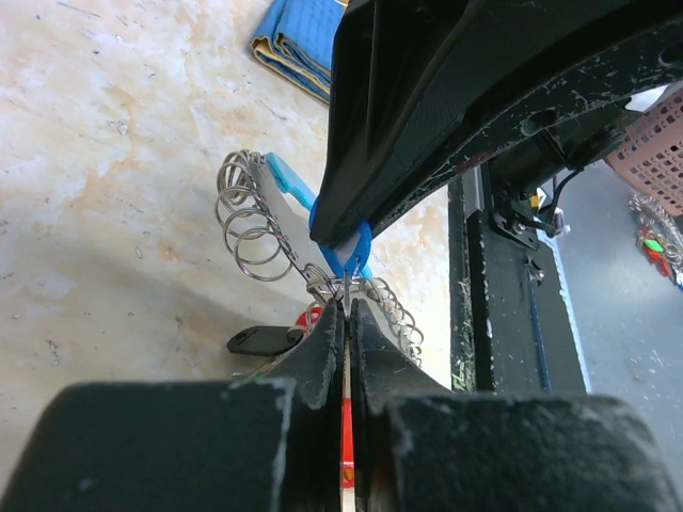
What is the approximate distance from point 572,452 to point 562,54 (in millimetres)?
92

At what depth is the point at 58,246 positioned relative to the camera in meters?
0.197

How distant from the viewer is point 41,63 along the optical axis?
0.241m

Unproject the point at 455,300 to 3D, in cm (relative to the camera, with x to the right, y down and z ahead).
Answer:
(9.6, 3.9, 37.0)

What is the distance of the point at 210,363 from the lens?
0.210m

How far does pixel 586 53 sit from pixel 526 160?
39.4cm

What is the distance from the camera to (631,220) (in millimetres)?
703

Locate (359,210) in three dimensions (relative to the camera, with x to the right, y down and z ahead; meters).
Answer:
(0.004, -0.015, 0.133)

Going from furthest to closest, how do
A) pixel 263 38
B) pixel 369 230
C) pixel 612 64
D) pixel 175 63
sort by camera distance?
pixel 263 38 → pixel 175 63 → pixel 369 230 → pixel 612 64

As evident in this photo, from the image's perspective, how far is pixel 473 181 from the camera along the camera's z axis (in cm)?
47.4

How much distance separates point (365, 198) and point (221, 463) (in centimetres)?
10.4

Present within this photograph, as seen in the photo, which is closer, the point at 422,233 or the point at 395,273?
the point at 395,273

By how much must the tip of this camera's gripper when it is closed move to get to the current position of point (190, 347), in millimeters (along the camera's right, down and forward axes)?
(-79, 26, 59)

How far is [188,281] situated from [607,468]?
222 mm

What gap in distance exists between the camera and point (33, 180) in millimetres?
206

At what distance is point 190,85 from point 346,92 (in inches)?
8.49

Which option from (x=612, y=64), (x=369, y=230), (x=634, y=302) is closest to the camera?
(x=612, y=64)

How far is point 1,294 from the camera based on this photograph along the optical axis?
0.176m

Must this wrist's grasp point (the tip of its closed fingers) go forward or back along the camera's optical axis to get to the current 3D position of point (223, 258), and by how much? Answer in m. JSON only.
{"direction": "forward", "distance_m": 0.095}

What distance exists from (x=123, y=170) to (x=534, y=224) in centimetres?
38.0

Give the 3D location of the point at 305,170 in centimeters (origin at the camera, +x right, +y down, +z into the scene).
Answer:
(-3.2, -6.7, 32.3)

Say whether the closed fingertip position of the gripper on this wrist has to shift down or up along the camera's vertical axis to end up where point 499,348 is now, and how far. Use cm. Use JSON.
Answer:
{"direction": "down", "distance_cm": 5.6}

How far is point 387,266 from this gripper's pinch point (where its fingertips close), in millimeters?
173

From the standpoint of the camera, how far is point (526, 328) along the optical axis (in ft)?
1.233

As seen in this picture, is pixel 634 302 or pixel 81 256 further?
pixel 634 302

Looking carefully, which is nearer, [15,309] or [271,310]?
[15,309]

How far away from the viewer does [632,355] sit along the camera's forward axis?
45.6 centimetres
